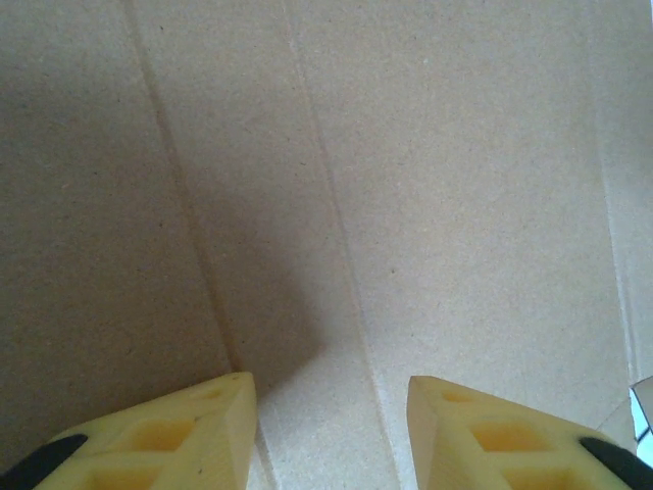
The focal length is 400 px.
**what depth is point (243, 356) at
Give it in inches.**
Approximately 3.8 in.

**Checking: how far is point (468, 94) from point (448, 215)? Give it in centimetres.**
Estimated: 4.5 cm.

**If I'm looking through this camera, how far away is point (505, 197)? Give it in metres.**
Close to 0.157 m.

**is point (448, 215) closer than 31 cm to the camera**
yep

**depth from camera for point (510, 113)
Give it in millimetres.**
Point (510, 113) sits about 158 mm away.

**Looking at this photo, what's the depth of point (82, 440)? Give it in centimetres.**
Somewhere near 6.4 cm.

